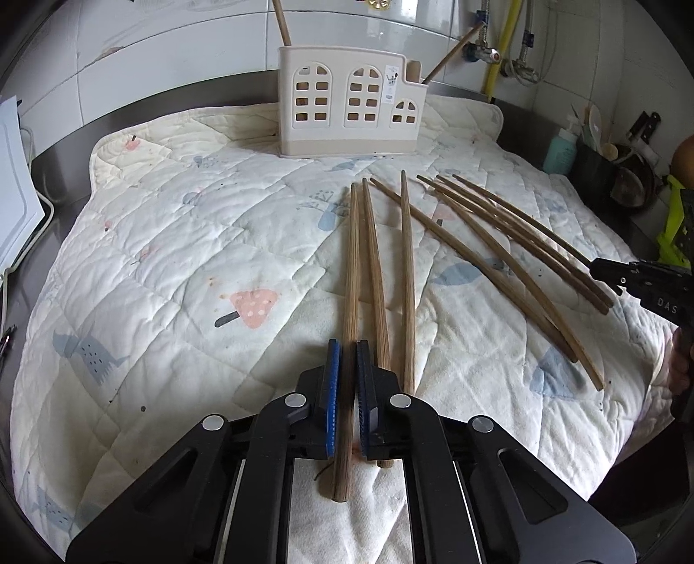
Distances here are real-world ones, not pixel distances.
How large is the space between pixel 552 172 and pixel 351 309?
23.15 inches

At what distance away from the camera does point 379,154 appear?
1.056 feet

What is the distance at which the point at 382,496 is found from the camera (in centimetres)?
8.0

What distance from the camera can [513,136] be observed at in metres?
0.500

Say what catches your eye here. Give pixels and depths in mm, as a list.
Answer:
- white quilted printed mat (174, 260): 159 mm

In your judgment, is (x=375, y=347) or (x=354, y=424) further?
(x=375, y=347)

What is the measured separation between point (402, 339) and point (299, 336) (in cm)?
5.2

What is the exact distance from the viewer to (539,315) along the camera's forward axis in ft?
0.478

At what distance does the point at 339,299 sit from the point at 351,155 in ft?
0.765

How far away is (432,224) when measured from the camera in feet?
0.673

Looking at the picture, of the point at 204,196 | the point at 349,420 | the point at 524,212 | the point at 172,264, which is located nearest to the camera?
the point at 349,420

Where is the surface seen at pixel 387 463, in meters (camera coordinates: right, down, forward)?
(0.015, 0.074, 0.089)

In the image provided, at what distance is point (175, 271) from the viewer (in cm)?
15.3

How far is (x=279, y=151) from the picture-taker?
1.011 ft

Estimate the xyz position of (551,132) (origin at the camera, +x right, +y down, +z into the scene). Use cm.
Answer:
(50.2, -37.0, 44.6)

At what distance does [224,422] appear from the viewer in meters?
0.062

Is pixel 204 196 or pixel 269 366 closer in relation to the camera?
pixel 269 366

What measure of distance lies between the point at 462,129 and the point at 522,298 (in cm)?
44.0
